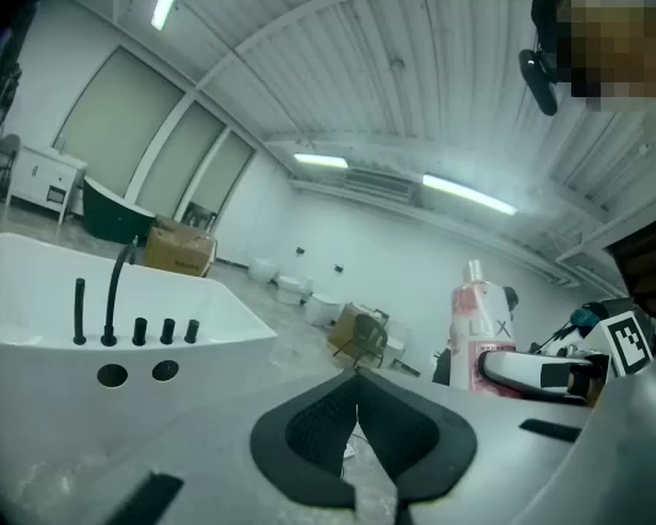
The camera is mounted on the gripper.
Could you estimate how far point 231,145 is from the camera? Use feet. It's 11.5 feet away.
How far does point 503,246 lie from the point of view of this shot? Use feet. Looks like 7.4 feet.
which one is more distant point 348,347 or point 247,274 Looks like point 247,274.
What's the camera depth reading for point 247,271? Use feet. Maybe 14.9 feet.
